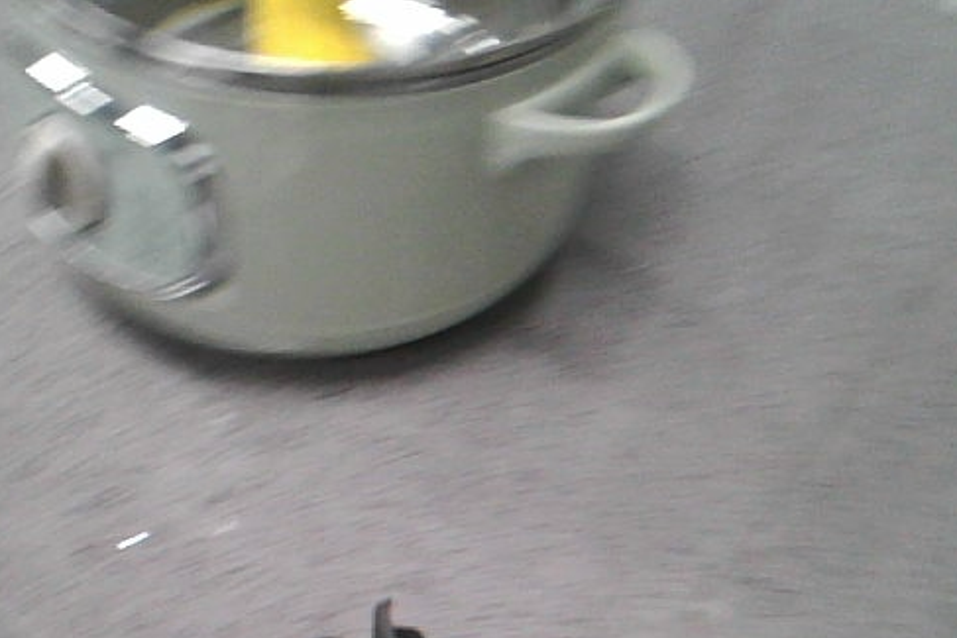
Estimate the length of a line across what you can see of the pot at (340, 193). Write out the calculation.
Actual size ≈ 21.6 cm
Edge pixels: (22, 176), (586, 176)
Size in pixels = 586 - 22 = 564 px
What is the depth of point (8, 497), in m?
0.366
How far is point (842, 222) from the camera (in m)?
0.481
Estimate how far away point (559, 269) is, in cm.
45.3
